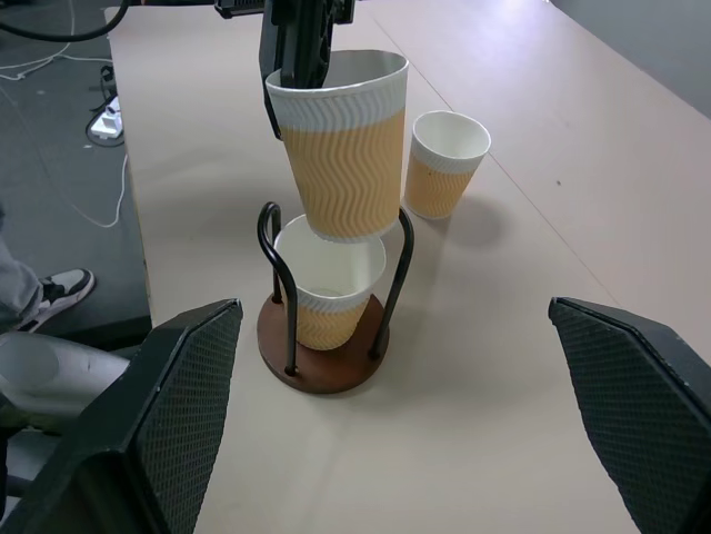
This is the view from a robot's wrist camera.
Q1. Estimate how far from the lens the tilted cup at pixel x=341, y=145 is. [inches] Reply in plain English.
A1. It's about 7.7 inches away.

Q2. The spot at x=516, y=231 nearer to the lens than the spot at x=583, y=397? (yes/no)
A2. No.

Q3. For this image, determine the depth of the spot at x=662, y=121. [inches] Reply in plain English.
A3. It's roughly 24.2 inches from the lens.

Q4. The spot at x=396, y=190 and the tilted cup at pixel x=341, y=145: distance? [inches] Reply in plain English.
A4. Roughly 1.8 inches in a straight line.

